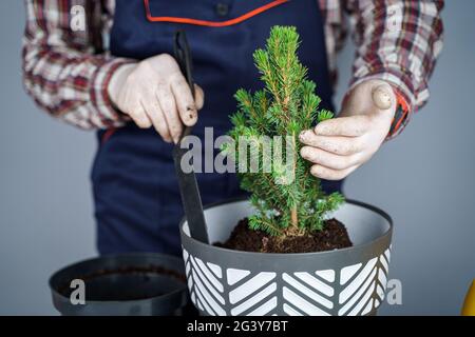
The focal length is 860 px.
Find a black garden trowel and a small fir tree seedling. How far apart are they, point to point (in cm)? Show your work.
Black garden trowel: at (177, 153), depth: about 102.7 cm
Small fir tree seedling: at (283, 121), depth: about 98.6 cm
Difference in the image plane: about 12.8 cm
Depth difference = 102.7 - 98.6 = 4.1 cm
Straight-line distance = sqrt(difference in the image plane^2 + depth difference^2) = sqrt(12.8^2 + 4.1^2) = 13.4 cm
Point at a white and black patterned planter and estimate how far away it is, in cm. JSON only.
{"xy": [290, 270], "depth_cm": 94.2}
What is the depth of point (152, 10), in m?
1.32
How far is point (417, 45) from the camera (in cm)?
123.8
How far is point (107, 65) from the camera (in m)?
1.28
